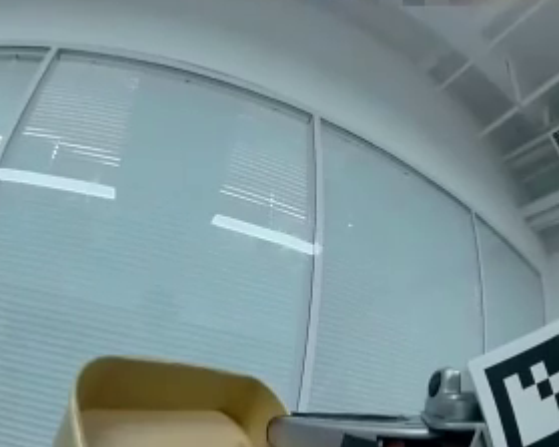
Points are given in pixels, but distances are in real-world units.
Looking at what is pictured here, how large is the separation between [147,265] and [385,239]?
3.017ft

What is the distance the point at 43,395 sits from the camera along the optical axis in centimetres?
48.0

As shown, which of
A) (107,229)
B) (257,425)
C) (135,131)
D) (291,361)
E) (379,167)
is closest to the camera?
(257,425)

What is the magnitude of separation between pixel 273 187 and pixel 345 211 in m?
0.297

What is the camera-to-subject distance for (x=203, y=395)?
0.153 meters

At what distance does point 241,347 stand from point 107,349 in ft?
1.229

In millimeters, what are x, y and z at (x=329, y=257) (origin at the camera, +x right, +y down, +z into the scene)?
(169, 110, 1088)

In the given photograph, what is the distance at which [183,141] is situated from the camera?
1.021m

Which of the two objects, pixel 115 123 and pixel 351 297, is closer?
pixel 115 123

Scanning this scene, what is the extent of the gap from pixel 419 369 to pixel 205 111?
1.224 meters

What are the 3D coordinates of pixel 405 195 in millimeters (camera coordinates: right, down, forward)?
(562, -141, 1483)

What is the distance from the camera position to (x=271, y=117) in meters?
1.272

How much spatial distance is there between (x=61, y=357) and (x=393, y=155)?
62.20 inches

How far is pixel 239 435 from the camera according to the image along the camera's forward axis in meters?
0.162

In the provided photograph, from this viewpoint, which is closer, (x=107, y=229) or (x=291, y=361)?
(x=107, y=229)

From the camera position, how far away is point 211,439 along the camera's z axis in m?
0.142

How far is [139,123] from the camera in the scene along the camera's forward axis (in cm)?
97.7

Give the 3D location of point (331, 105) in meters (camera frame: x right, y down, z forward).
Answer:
(0.244, -0.523, 1.476)

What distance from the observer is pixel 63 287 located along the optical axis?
628mm

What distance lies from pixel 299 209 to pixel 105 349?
779 mm

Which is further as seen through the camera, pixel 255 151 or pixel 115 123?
pixel 255 151

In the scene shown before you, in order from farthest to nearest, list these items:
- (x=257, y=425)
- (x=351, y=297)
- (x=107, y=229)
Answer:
(x=351, y=297), (x=107, y=229), (x=257, y=425)

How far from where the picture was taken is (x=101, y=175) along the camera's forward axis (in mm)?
826
